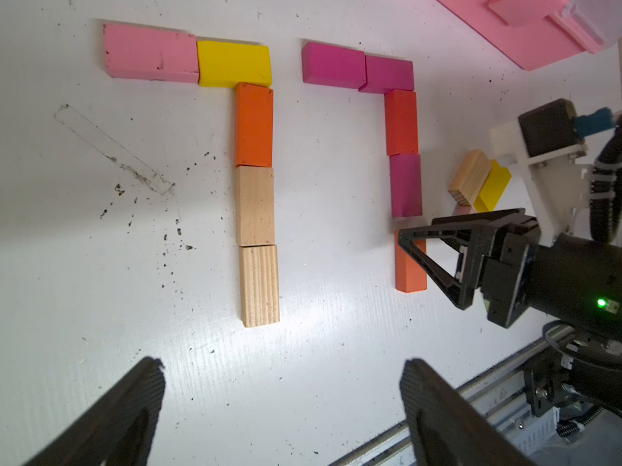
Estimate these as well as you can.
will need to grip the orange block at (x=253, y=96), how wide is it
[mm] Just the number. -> 29
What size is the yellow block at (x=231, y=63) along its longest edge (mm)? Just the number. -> 56
